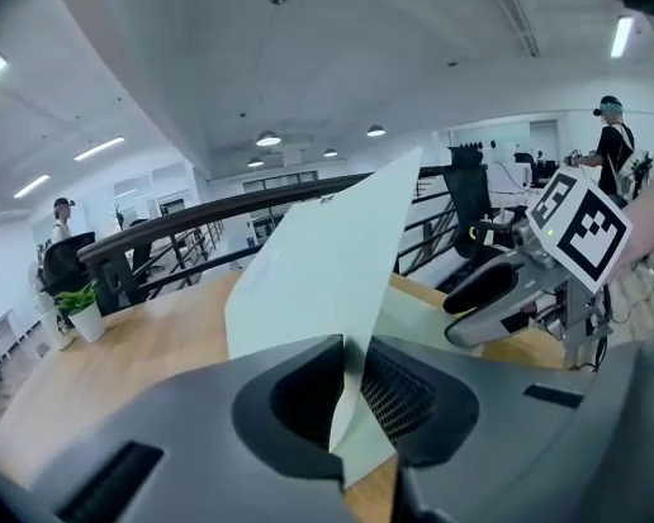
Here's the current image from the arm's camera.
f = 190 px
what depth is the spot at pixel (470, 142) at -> ~478 centimeters.
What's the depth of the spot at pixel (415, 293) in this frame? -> ~37 centimeters.
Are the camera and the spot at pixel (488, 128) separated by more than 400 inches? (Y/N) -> N.
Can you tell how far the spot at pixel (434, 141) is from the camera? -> ~486 centimeters.
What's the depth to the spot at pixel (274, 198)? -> ~81 centimeters.
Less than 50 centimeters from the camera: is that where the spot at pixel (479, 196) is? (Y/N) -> N.
